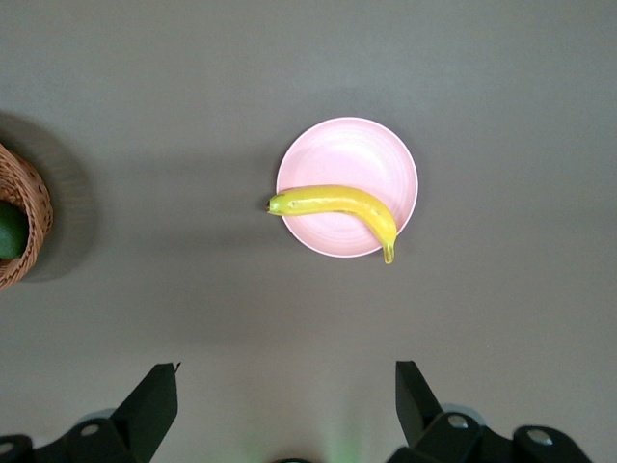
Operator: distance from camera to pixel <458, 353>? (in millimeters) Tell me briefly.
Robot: In camera coordinates, pixel <458, 353> has a depth of 631 mm.
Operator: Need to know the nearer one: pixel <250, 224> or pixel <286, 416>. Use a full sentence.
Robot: Looking at pixel <250, 224> and pixel <286, 416>, the camera sits closer to pixel <250, 224>.
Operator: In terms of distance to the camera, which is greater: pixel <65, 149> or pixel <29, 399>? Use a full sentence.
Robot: Between pixel <65, 149> and pixel <29, 399>, the greater distance from the camera belongs to pixel <29, 399>.
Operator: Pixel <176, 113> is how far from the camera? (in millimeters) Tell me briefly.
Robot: The camera is separated from pixel <176, 113> by 512 mm.
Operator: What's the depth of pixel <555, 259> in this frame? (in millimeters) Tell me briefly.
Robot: The camera depth at pixel <555, 259> is 585 mm.
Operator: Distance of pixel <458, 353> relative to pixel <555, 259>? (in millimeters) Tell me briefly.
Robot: The distance of pixel <555, 259> from pixel <458, 353> is about 217 mm.
